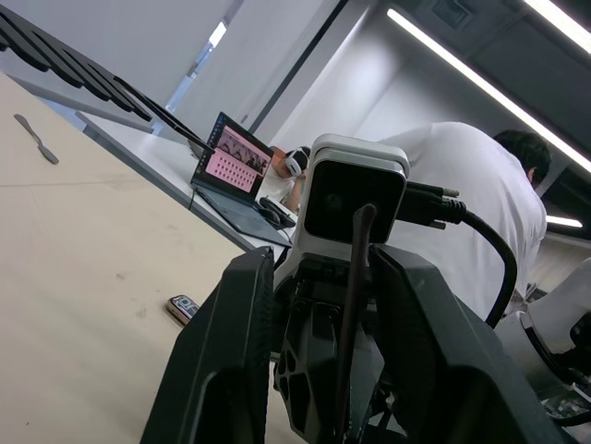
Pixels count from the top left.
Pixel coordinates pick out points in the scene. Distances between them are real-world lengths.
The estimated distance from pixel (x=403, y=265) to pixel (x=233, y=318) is 4 cm.
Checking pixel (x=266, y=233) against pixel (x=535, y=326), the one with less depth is pixel (x=535, y=326).
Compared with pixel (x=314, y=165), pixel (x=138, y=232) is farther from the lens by 33 cm.
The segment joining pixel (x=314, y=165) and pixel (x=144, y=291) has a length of 28 cm.
